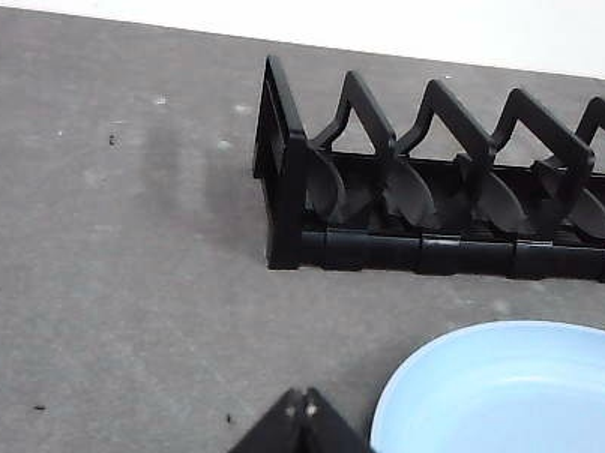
larger camera distance the point at x=473, y=57 or the point at x=227, y=216: the point at x=473, y=57
distance camera to the point at x=78, y=426: 25.2 cm
distance camera to the point at x=419, y=125: 45.0 cm
depth to the point at x=135, y=246: 35.9 cm
the point at x=159, y=48 observed depth: 63.8 cm
the point at x=557, y=149 depth value: 39.4 cm
dist the point at x=473, y=57 to the point at x=78, y=426: 63.4 cm
